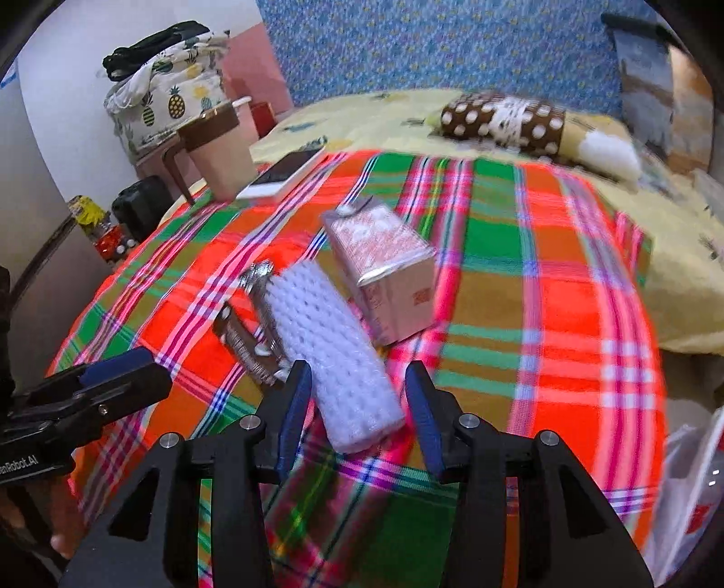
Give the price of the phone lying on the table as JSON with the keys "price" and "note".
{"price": null, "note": "The photo can't show what the phone cost."}
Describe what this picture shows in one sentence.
A black gripper reaches over a table covered with a colourful plaid cloth, on which sit a white textured item, a small box, dark wrappers, a phone and a jug, with a bed behind.
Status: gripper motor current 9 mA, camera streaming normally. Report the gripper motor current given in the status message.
9 mA
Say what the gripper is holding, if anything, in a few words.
Nothing clearly held; a white, foam-net-like item is between its jaws.
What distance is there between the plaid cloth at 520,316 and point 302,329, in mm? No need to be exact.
120
